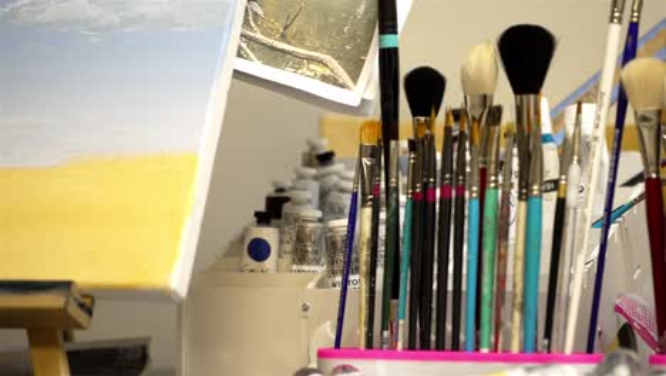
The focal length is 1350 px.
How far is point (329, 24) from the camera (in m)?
0.789
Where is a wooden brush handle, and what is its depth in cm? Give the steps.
Position in the image: (457, 265)
Endpoints: (454, 351), (460, 185)
Size in pixels = sqrt((460 - 454)^2 + (351 - 185)^2) = 166 px
Actual size ≈ 8.5 cm
Distance = focal length * actual size / size in pixels = 1350 * 8.5 / 166 = 69.1 cm
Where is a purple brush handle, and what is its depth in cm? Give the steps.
Position in the image: (346, 267)
Endpoints: (337, 348), (355, 191)
Size in pixels = sqrt((355 - 337)^2 + (348 - 191)^2) = 158 px
Actual size ≈ 8.7 cm
Distance = focal length * actual size / size in pixels = 1350 * 8.7 / 158 = 74.3 cm
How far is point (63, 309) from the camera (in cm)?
61.1
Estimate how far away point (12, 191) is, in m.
0.684
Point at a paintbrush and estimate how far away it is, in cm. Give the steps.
Position in the image: (527, 87)
Endpoints: (527, 24), (527, 349)
Size in pixels = 349 - 24 = 325 px
Actual size ≈ 16.6 cm
Distance = focal length * actual size / size in pixels = 1350 * 16.6 / 325 = 69.0 cm
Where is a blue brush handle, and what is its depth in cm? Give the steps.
Position in the image: (609, 185)
Endpoints: (589, 351), (632, 23)
Size in pixels = sqrt((632 - 589)^2 + (351 - 23)^2) = 331 px
Actual size ≈ 17.4 cm
Distance = focal length * actual size / size in pixels = 1350 * 17.4 / 331 = 71.0 cm
